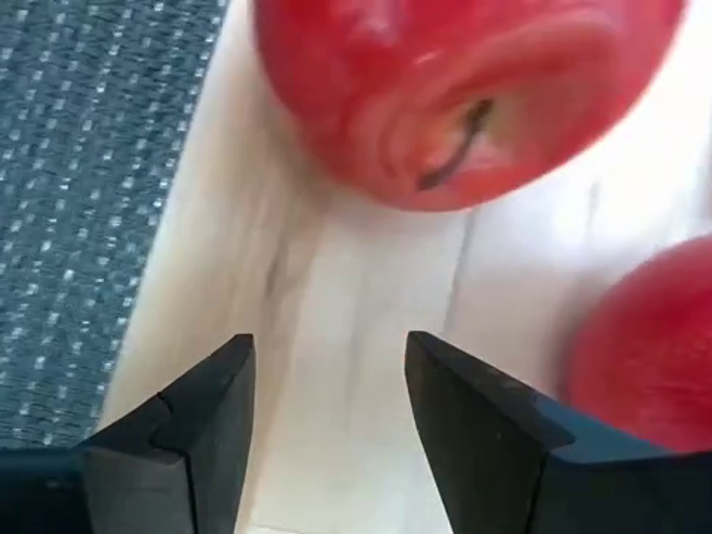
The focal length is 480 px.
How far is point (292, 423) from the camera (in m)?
0.126
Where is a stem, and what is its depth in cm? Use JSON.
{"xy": [475, 120], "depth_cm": 8.8}
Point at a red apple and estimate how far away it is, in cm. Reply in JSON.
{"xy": [662, 364], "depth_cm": 10.7}
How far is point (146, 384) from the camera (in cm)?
11.7
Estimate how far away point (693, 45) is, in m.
0.181
